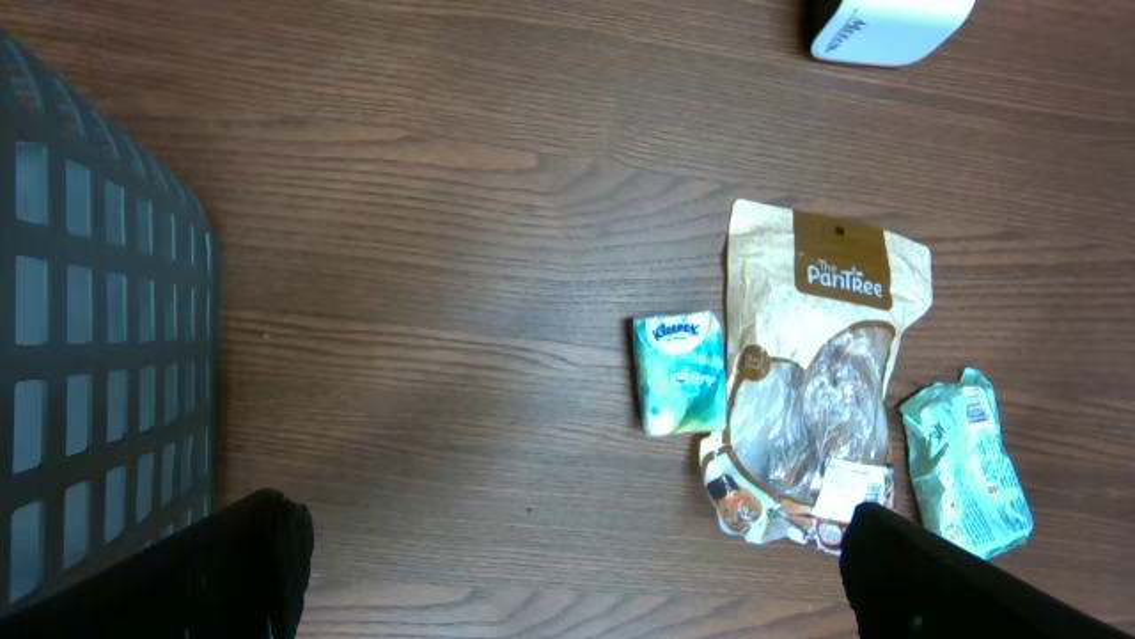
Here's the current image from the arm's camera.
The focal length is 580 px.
Question: If a hand at the photo's centre reaches for the black basket at (89,355), does it go right or left?
Answer: Left.

Question: Hit the black basket at (89,355) sideways toward the farthest side edge of the frame. Which way is that, right or left?
Answer: Right.

